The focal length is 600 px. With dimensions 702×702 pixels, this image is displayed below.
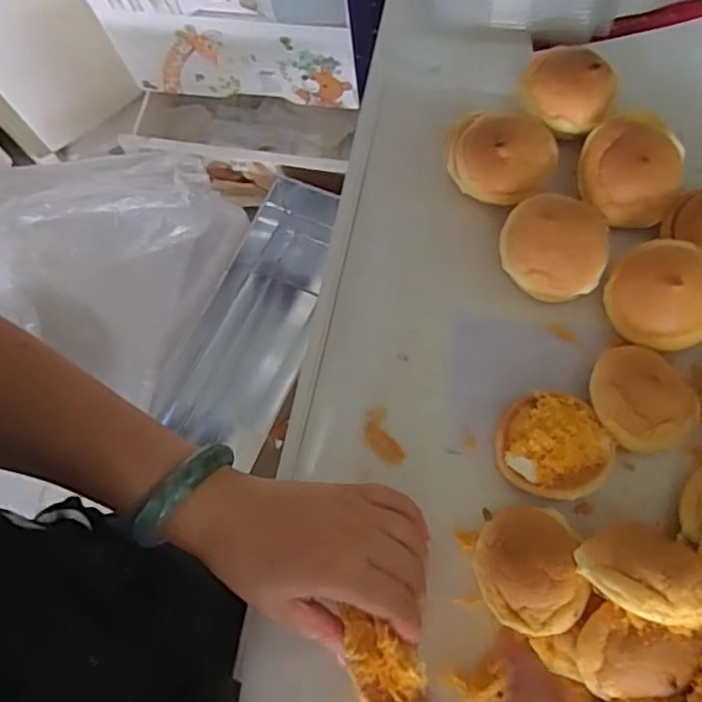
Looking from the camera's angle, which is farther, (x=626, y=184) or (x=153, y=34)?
(x=153, y=34)

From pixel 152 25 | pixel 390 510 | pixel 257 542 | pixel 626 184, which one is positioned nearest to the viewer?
pixel 257 542

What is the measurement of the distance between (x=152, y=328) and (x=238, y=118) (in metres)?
0.64

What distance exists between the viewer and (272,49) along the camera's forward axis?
4.348 ft

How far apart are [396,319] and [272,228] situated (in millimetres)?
1217

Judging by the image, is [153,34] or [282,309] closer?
[153,34]

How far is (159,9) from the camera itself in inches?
50.49

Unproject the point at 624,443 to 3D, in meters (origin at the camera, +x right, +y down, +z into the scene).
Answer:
(0.196, 0.066, 0.409)

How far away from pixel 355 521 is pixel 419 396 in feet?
0.44

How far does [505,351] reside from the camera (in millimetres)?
465

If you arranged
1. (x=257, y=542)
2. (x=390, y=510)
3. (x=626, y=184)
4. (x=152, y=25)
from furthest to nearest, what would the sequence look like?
(x=152, y=25), (x=626, y=184), (x=390, y=510), (x=257, y=542)

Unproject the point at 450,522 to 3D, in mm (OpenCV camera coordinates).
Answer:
(73, 125, 432)

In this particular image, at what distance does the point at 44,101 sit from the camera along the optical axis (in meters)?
1.73

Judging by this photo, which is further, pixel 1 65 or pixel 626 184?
pixel 1 65

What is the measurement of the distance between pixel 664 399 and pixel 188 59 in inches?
52.85

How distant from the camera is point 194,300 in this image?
133.2cm

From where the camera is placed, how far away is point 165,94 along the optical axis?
157.9 cm

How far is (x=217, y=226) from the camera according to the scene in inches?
52.91

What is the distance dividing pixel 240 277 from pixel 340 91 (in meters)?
0.53

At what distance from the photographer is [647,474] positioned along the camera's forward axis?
1.373 ft

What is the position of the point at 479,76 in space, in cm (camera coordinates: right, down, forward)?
(12.2, -25.7, 56.0)

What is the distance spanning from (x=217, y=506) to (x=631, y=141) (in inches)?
15.86

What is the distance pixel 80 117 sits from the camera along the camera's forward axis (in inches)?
69.53
